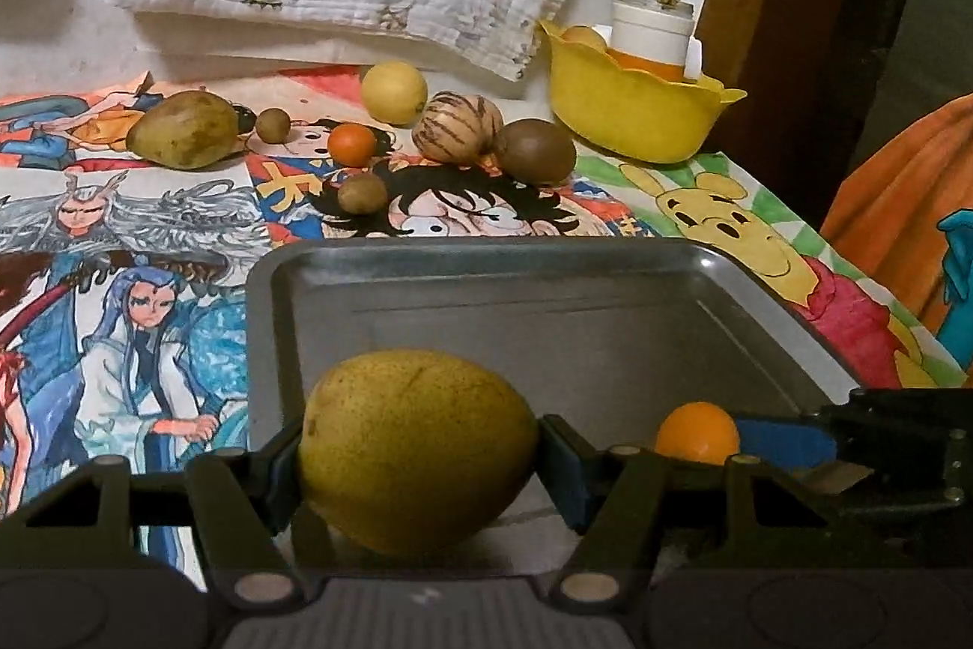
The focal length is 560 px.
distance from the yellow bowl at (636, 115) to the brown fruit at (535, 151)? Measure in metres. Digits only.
0.142

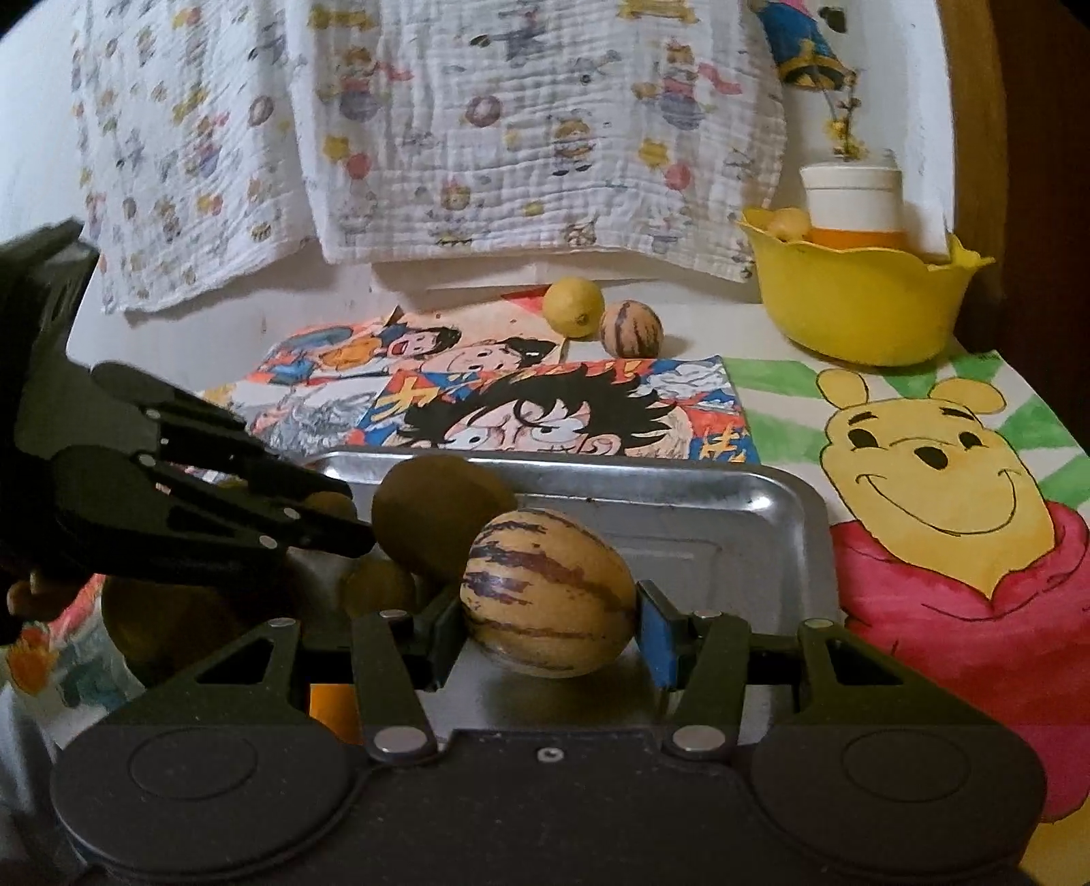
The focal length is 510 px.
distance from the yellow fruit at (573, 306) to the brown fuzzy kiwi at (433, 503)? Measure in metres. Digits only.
0.279

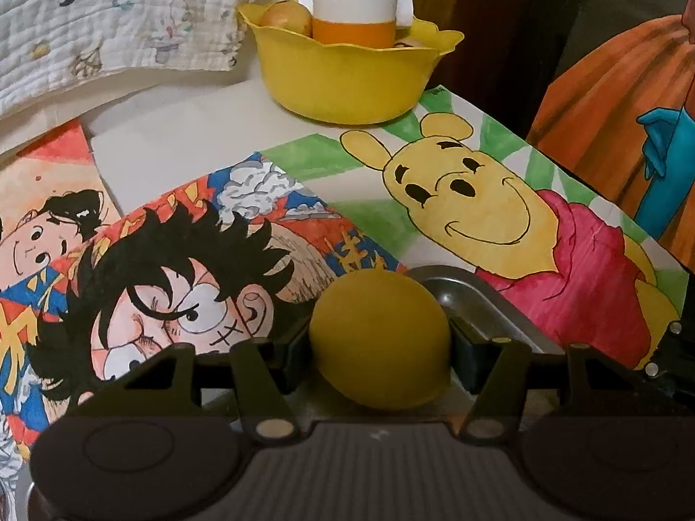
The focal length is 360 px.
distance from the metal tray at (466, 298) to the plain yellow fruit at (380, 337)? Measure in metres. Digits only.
0.097

